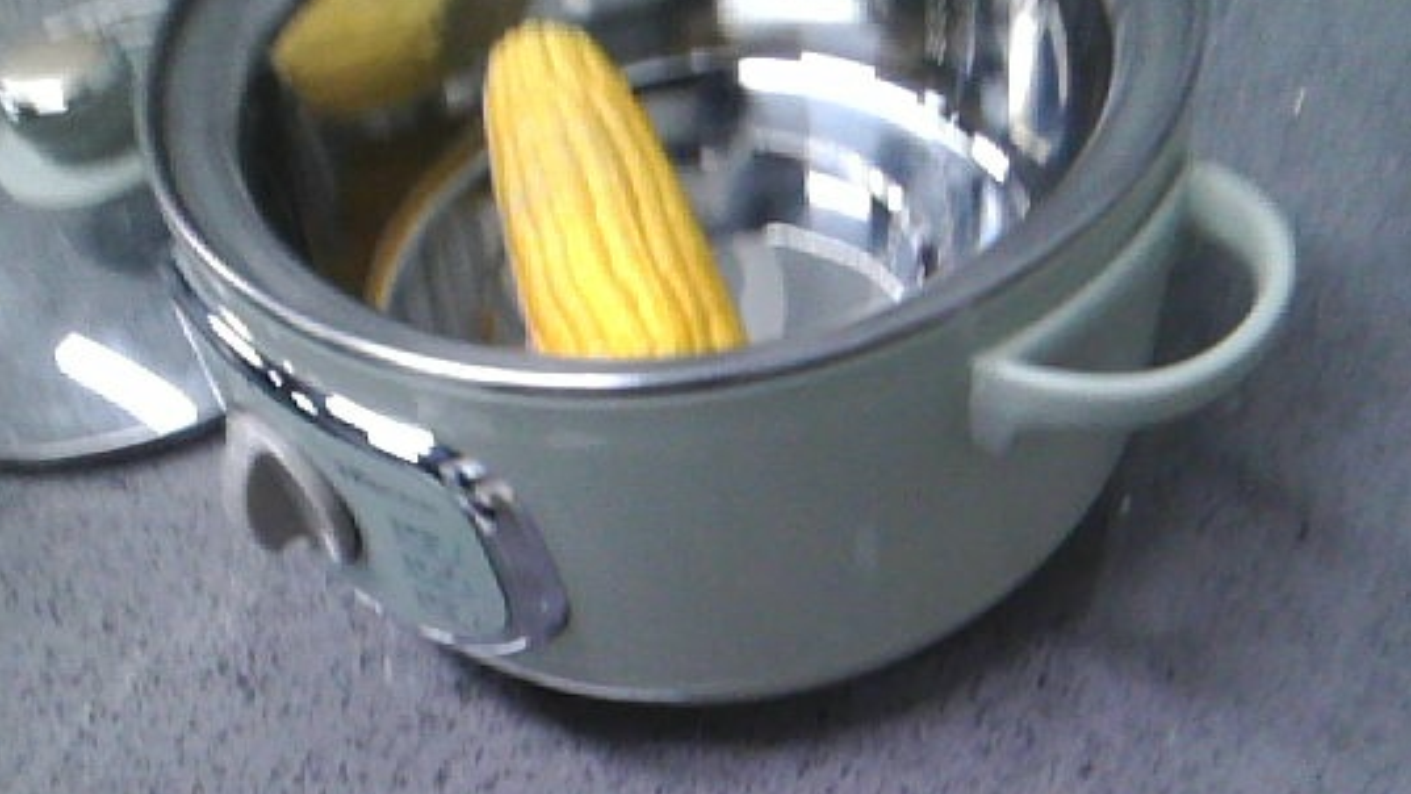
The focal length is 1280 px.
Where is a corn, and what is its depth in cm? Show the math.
Location: (592, 203)
Endpoints: (501, 218), (676, 171)
Span in pixels = √((676 - 501)² + (218 - 171)²) = 181 px
Physical span ≈ 4.4 cm
Distance = focal length × physical span / span in pixels = 1280 × 4.4 / 181 = 31.1 cm
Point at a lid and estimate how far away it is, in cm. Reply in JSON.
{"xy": [32, 274], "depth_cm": 44.6}
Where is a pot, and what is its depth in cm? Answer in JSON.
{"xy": [781, 508], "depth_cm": 24.7}
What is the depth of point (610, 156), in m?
0.310
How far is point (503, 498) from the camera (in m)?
0.246
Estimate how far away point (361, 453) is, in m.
0.248
